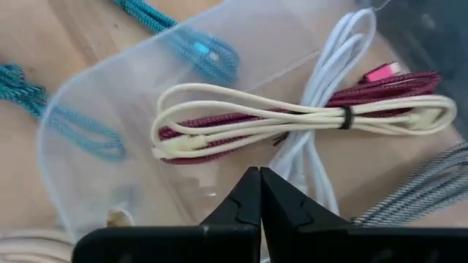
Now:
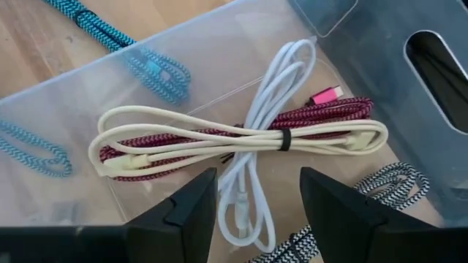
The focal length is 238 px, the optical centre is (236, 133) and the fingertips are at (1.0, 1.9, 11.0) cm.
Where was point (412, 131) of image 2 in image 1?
out of view
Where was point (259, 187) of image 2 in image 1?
[320, 167]
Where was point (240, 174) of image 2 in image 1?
[299, 154]
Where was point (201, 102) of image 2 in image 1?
[248, 84]
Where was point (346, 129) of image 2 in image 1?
[411, 106]
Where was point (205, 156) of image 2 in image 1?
[262, 136]
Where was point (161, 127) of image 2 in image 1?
[224, 104]
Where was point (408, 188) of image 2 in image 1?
out of view
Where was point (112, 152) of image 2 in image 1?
[170, 133]
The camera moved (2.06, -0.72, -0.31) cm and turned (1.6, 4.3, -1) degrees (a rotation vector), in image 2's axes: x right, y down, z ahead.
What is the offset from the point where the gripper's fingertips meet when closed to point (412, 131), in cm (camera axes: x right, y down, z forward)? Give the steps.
Match in image 1: out of view, so can't triangulate
Depth by eye ≈ 15.1 cm
Right of the camera ≈ 11.4 cm
Down from the camera ≈ -0.1 cm
From the fingertips = (right, down, depth) − fingertips = (11.4, -0.1, 15.1) − (1.0, 1.9, 11.0) = (10.4, -2.0, 4.1) cm
Between the fingers? no
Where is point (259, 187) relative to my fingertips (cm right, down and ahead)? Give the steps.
Match in image 1: (320, 167)
Lens distortion: small
With the camera's turn undone = (320, 167) rotated by (-1.6, -4.3, 1) degrees = (300, 174)
Parallax in x = 300 − 259 = 41 px
Pixels from centre = 300 − 236 = 64 px
Depth = (focal length × move right − pixels from centre × move ahead) / parallax = (238 × 2.06 − 64 × (-0.31)) / 41 = (490.28 − (-19.84)) / 41 = 510.12 / 41 = 12.4 cm
Right of the camera = (x − centre x) × depth / focal length = (259 − 236) × 12.4 / 238 = 1.2 cm
Down from the camera = (y − centre y) × depth / focal length = (187 − 133) × 12.4 / 238 = 2.8 cm
From the fingertips = (right, down, depth) − fingertips = (1.2, 2.8, 12.4) − (1.0, 1.9, 11.0) = (0.2, 0.9, 1.4) cm
Between the fingers? maybe
